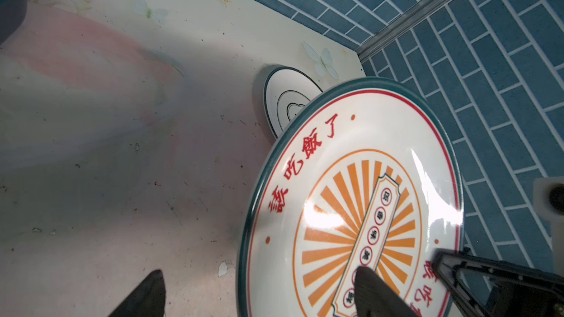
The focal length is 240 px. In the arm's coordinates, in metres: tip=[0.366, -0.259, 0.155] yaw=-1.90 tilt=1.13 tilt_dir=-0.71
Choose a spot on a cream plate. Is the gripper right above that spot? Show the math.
Cream plate: pixel (358, 197)
Spot straight below the gripper: (249, 279)
Error right in the image ~ 0.070 m
Error up in the image ~ 0.041 m
Image right, in the arm's axes = (cos(yaw), sin(yaw)) = (cos(-1.90), sin(-1.90)) = (-0.323, -0.946)
Image up, in the arm's axes = (-sin(yaw), cos(yaw)) = (0.946, -0.323)
Move = error right * image right + error up * image up = 0.070 * (-0.323, -0.946) + 0.041 * (0.946, -0.323) = (0.016, -0.079) m
Goal = tip + move = (0.366, -0.259) + (0.016, -0.079) = (0.382, -0.338) m
Distance to move = sqrt(0.016**2 + (-0.079)**2) = 0.081 m
Lined up (within 0.02 m)? 0.081 >= 0.02, so no
